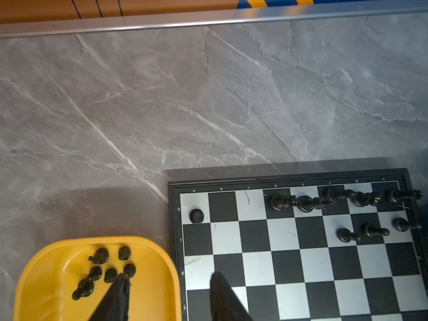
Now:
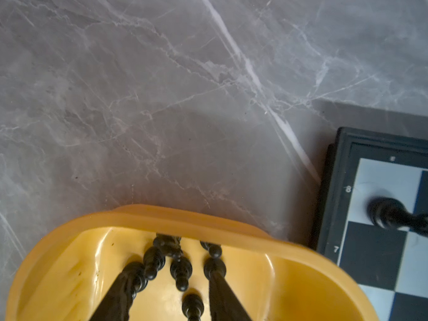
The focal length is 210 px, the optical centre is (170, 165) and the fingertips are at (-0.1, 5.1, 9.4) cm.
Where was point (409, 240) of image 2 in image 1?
[212, 227]
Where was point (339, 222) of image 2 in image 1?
[178, 226]
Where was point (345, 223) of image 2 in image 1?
[181, 226]
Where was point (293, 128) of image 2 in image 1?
[156, 185]
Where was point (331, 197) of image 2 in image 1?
[172, 215]
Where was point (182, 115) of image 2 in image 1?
[101, 191]
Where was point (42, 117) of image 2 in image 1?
[27, 209]
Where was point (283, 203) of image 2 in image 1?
[160, 224]
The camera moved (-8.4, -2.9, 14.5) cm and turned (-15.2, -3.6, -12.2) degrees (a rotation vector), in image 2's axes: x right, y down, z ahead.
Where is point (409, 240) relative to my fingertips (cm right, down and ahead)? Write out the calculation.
Same point in image 1: (212, 227)
Lens distortion: small
With the camera's turn undone = (212, 227) rotated by (15.2, 3.6, 12.2) degrees = (216, 179)
Shift in x = 216 − 409 = -193 px
Pixels from centre = 216 − 170 = 46 px
Depth = (focal length × move right − pixels from centre × move ahead) / shift = (210 × (-8.4) − 46 × 14.5) / (-193) = (-1764 − 667) / (-193) = -2431 / (-193) = 12.6 cm
Right of the camera ≈ 14.4 cm
Down from the camera ≈ 4.2 cm
Offset = (right, down, depth) − fingertips = (14.4, 4.2, 12.6) − (-0.1, 5.1, 9.4) = (14.5, -0.9, 3.2) cm
Between the fingers? no
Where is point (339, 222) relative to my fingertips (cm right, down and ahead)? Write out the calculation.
Same point in image 1: (178, 226)
Lens distortion: small
With the camera's turn undone = (178, 226) rotated by (15.2, 3.6, 12.2) degrees = (184, 171)
Shift in x = 184 − 339 = -155 px
Pixels from centre = 184 − 170 = 14 px
Depth = (focal length × move right − pixels from centre × move ahead) / shift = (210 × (-8.4) − 14 × 14.5) / (-155) = (-1764 − 203) / (-155) = -1967 / (-155) = 12.7 cm
Right of the camera ≈ 10.3 cm
Down from the camera ≈ 3.2 cm
Offset = (right, down, depth) − fingertips = (10.3, 3.2, 12.7) − (-0.1, 5.1, 9.4) = (10.4, -1.9, 3.3) cm
Between the fingers? no
